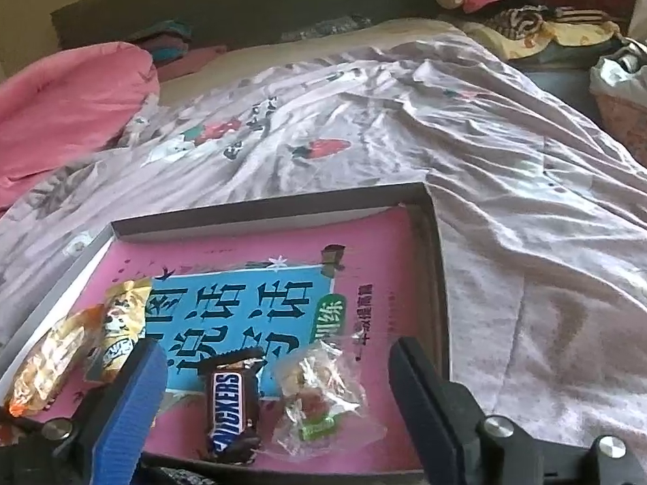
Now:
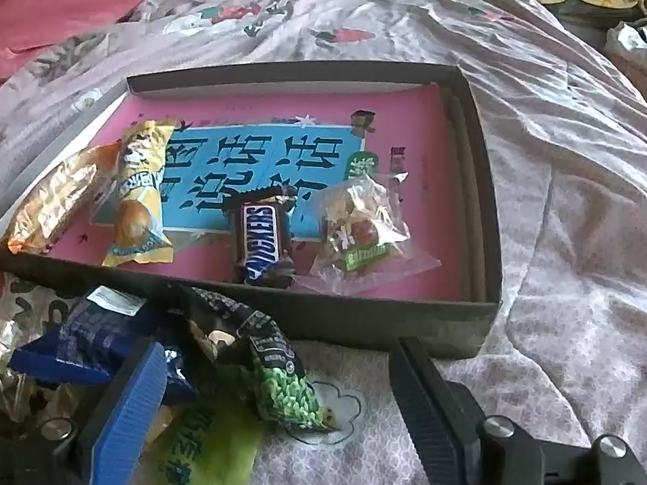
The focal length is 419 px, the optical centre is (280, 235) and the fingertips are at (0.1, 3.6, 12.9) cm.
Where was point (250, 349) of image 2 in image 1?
out of view
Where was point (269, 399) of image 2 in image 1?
out of view
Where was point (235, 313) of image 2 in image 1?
out of view
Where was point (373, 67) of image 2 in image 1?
[343, 195]
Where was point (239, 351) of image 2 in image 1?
out of view
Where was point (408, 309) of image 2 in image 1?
[356, 479]
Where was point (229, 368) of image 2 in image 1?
out of view
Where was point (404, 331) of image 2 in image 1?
out of view
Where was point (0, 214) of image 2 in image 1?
[2, 372]
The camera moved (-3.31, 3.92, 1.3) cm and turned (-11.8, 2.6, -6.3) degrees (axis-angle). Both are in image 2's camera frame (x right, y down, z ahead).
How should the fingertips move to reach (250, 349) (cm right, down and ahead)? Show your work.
Match in image 1: out of view, so can't triangulate
Depth by eye ≈ 14.4 cm
Right of the camera = (x − centre x) × depth / focal length = (250 − 280) × 14.4 / 419 = -1.0 cm
Down from the camera = (y − centre y) × depth / focal length = (349 − 235) × 14.4 / 419 = 3.9 cm
From the fingertips = (right, down, depth) − fingertips = (-1.0, 3.9, 14.4) − (0.1, 3.6, 12.9) = (-1.1, 0.3, 1.5) cm
Between the fingers? maybe
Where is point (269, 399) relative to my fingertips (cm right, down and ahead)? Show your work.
Match in image 1: out of view, so can't triangulate
Depth by eye ≈ 12.5 cm
Right of the camera ≈ -0.4 cm
Down from the camera ≈ 5.2 cm
From the fingertips = (right, down, depth) − fingertips = (-0.4, 5.2, 12.5) − (0.1, 3.6, 12.9) = (-0.5, 1.6, -0.4) cm
Between the fingers? maybe
